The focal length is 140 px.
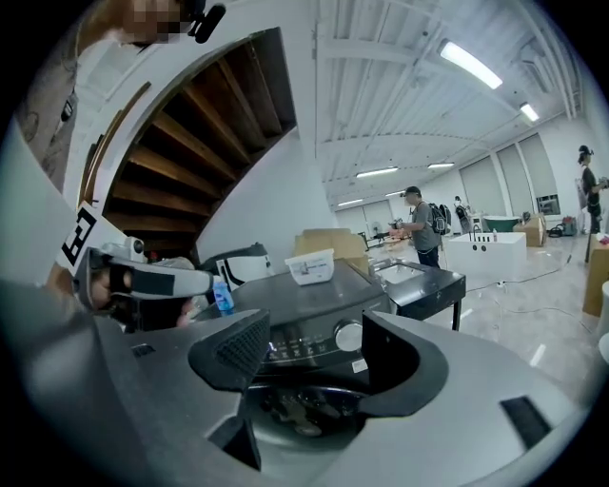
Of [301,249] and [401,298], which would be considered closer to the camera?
[401,298]

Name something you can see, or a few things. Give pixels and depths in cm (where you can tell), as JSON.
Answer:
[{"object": "door glass", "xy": [294, 408]}, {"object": "round silver dial", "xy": [349, 335], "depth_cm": 24.8}]

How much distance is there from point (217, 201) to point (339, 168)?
3.024m

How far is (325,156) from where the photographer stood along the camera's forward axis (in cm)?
272.9

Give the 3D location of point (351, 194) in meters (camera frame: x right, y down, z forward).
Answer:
(1.360, -1.559, 4.485)

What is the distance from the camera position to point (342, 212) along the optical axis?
4.752m

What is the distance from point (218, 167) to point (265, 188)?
23.73 inches

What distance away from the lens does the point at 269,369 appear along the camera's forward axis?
25.7 centimetres

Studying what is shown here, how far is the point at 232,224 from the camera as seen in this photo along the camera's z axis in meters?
1.674

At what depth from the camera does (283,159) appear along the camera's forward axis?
1.681 meters

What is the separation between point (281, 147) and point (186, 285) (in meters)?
2.012

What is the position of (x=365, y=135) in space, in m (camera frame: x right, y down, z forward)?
(1.026, -1.964, 2.192)

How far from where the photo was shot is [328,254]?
17.48 inches

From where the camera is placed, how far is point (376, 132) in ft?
6.831

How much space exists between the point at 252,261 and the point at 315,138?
180.8 centimetres

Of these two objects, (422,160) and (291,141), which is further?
(422,160)

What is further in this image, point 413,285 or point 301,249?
point 301,249

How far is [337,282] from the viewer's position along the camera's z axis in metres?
0.432
